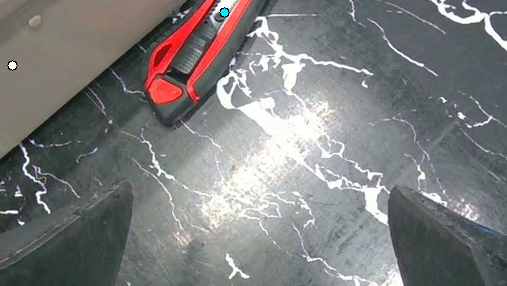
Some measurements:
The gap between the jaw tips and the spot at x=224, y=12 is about 5.6 in.
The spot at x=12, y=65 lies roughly 4.7 in from the fingertips.
